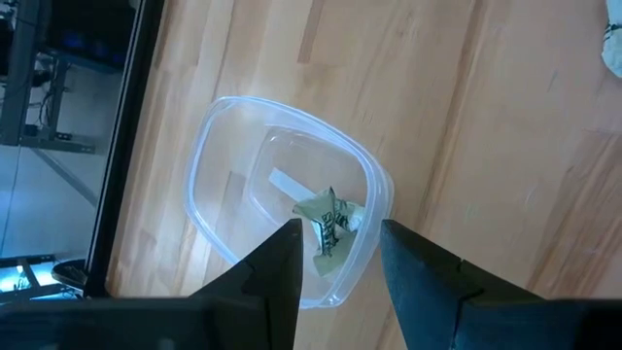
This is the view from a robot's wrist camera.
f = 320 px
> How much distance separates the camera from the spot at pixel [381, 79]? [inches] Say it as you would aloud.
Eight inches
> Could you estimate how far the spot at pixel [157, 105] is from the camera? [inches] Say it as you would aloud.
Fourteen inches
> Under 10 inches from the camera, the spot at pixel [429, 165]? Write 1 for yes and 0 for no.
1
> How much more remote from the camera is the spot at pixel [25, 81] than the spot at pixel [326, 167]? [inches] Say it as you would aloud.
Seventy-one inches
> How do the spot at pixel [272, 238] and the spot at pixel [13, 211] compare, which is closer to the camera?
The spot at pixel [272, 238]
